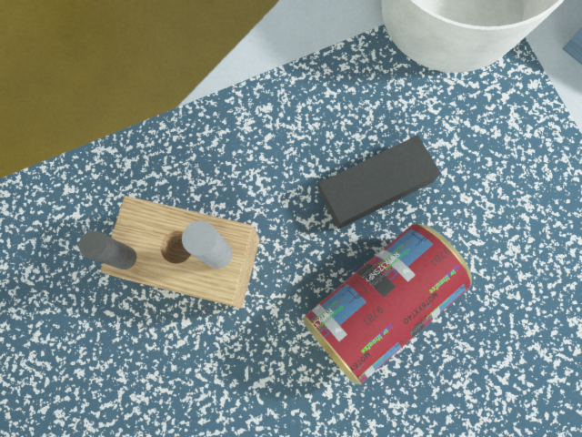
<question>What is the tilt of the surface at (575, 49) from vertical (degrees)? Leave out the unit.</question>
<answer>0</answer>
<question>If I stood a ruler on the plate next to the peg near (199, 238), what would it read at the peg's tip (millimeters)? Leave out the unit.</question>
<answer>69</answer>
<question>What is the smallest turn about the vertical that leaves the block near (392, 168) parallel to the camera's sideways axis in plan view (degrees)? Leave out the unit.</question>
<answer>26</answer>
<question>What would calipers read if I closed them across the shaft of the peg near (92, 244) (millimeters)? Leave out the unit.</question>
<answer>18</answer>
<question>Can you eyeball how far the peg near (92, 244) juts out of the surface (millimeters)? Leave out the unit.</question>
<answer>60</answer>
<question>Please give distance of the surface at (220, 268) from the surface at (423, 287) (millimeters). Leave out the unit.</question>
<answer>150</answer>
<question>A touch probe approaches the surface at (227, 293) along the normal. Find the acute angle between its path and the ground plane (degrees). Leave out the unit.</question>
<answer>90</answer>
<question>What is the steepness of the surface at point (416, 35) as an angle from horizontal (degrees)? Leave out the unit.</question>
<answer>82</answer>
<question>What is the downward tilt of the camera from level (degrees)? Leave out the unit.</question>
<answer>77</answer>
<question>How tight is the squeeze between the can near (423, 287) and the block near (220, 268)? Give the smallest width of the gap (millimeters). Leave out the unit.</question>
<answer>54</answer>
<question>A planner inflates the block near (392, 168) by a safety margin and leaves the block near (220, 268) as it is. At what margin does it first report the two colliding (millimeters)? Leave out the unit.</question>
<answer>65</answer>
